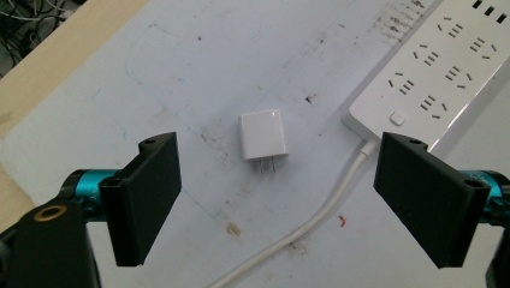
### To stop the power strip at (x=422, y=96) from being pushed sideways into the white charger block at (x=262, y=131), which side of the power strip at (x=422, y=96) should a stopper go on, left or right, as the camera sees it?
left

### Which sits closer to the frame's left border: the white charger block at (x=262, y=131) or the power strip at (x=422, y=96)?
the white charger block

